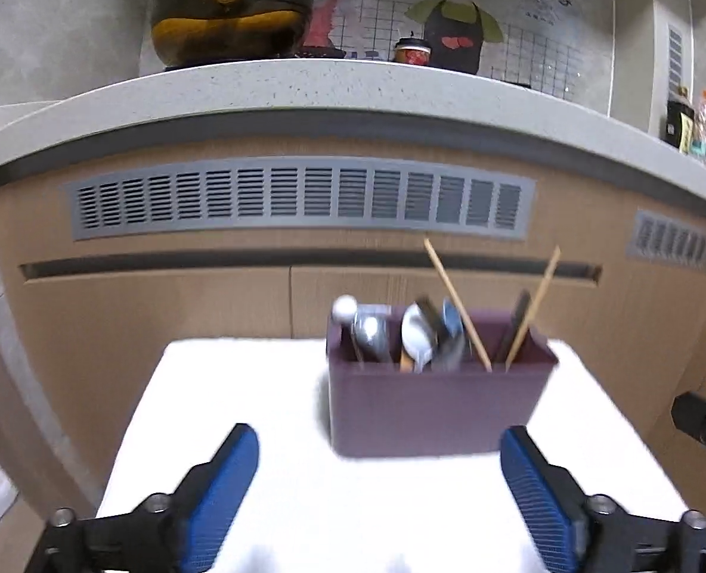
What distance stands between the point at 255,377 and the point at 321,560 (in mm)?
223

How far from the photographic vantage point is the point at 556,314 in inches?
18.89

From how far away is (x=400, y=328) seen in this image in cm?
32.0

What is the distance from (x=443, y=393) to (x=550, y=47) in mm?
1063

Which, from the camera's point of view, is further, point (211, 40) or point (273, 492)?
point (211, 40)

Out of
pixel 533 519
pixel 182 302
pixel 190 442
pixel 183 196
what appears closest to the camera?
pixel 533 519

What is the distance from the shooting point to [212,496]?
7.2cm

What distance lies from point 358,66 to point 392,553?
42.5cm

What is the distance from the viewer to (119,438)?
53.7 cm

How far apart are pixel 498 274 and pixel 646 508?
13.42 inches

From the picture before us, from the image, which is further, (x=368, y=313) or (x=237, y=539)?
(x=368, y=313)

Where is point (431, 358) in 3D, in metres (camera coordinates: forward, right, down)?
(0.293, 0.064, 0.059)

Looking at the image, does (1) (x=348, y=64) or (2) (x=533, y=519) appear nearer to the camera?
(2) (x=533, y=519)

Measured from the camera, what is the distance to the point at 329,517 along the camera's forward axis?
237mm

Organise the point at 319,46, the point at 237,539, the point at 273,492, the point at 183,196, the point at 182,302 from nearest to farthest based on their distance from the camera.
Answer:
the point at 237,539
the point at 273,492
the point at 183,196
the point at 182,302
the point at 319,46

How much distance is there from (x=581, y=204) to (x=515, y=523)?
397mm

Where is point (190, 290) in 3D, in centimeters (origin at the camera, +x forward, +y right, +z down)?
(43.4, -20.6, 0.1)

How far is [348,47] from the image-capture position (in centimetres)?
79.4

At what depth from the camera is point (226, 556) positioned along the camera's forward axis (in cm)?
19.8

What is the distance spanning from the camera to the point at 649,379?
564 mm

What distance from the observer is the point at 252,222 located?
40.4 cm

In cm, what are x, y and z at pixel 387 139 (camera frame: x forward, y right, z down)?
(37.7, 3.5, -16.2)

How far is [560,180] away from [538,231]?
75 mm
